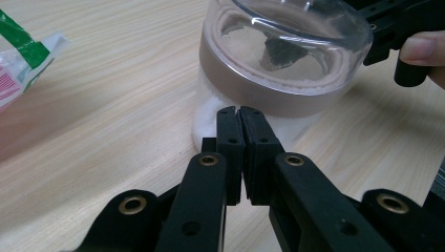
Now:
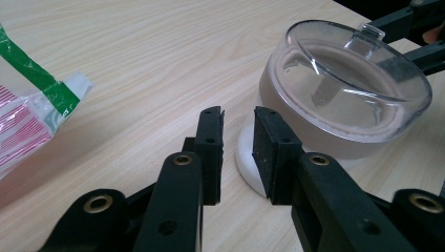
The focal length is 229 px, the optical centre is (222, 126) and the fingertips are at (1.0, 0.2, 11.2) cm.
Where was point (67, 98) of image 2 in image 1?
[41, 54]
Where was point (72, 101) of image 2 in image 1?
[46, 57]
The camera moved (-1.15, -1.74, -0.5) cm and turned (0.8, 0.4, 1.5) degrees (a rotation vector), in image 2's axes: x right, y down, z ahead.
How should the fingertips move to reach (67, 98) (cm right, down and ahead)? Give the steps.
In image 1: (41, 54)
Lens distortion: small
Corrected for the turn = (41, 54) rotated by (-0.8, -0.4, -1.5) degrees = (37, 62)
Disparity in y = 62 - 98 = -36 px
Pixels from centre = 62 - 126 = -64 px
Depth = (focal length · move down - pixels from centre · move ahead) / disparity = (229 · (-1.74) - (-64) · (-0.5)) / (-36) = (-398.46 - 32) / (-36) = -430.46 / (-36) = 12.0 cm
Right of the camera ≈ -8.3 cm
Down from the camera ≈ -1.5 cm
Offset = (right, down, depth) - fingertips = (-8.3, -1.5, 12.0) - (1.0, 0.2, 11.2) = (-9.3, -1.7, 0.8) cm
Between the fingers? no
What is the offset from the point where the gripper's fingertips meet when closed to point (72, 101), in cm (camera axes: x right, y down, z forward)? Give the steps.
In image 1: (46, 57)
Lens distortion: small
Corrected for the turn = (46, 57) rotated by (-0.8, -0.4, -1.5) degrees = (42, 65)
Disparity in y = 65 - 101 = -36 px
Pixels from centre = 65 - 126 = -61 px
Depth = (focal length · move down - pixels from centre · move ahead) / disparity = (229 · (-1.74) - (-61) · (-0.5)) / (-36) = (-398.46 - 30.5) / (-36) = -428.96 / (-36) = 11.9 cm
Right of the camera = (x - centre x) · depth / focal length = (72 - 222) · 11.9 / 229 = -7.8 cm
Down from the camera = (y - centre y) · depth / focal length = (101 - 126) · 11.9 / 229 = -1.3 cm
Offset = (right, down, depth) - fingertips = (-7.8, -1.3, 11.9) - (1.0, 0.2, 11.2) = (-8.8, -1.5, 0.7) cm
Between the fingers? no
